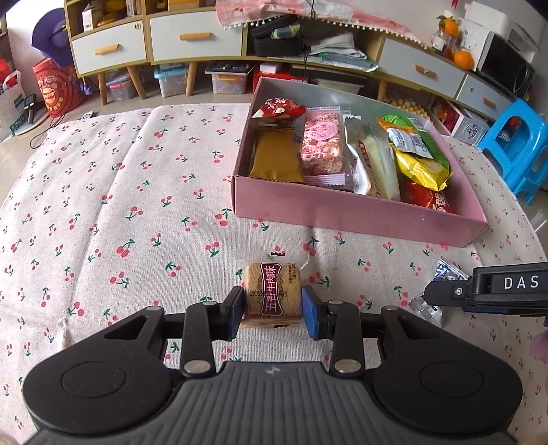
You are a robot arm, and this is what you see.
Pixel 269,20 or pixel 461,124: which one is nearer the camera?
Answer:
Pixel 269,20
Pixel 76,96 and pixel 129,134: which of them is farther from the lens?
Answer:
Pixel 76,96
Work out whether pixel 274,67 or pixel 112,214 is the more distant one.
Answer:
Pixel 274,67
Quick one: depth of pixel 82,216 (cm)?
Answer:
19.5 centimeters
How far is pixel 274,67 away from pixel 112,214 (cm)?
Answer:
94.7 centimeters
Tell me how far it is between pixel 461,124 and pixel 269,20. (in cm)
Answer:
106.6 centimeters
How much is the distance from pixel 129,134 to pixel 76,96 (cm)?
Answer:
116.4 centimeters
